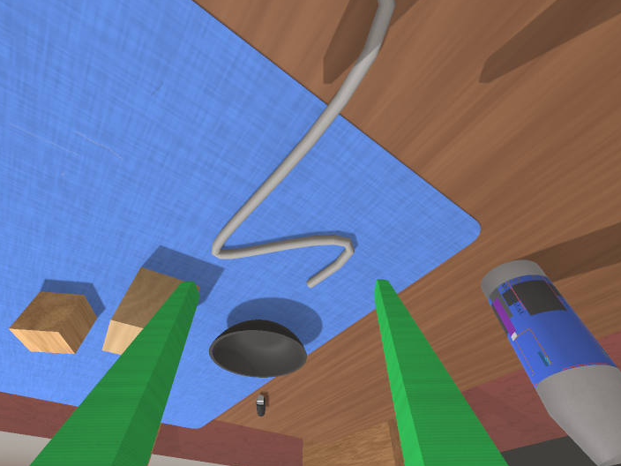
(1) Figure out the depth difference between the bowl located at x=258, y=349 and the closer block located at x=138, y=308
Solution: 3.7 inches
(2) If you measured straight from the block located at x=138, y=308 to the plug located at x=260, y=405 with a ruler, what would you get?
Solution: 10.1 inches
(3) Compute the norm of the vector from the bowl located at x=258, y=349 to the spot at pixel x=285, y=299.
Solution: 3.3 inches
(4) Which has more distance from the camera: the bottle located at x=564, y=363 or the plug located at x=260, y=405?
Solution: The plug
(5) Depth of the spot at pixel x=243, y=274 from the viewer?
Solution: 9.4 inches
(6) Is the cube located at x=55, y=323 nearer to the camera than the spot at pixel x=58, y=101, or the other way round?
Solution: The spot at pixel x=58, y=101
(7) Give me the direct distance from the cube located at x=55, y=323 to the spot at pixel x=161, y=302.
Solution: 3.6 inches
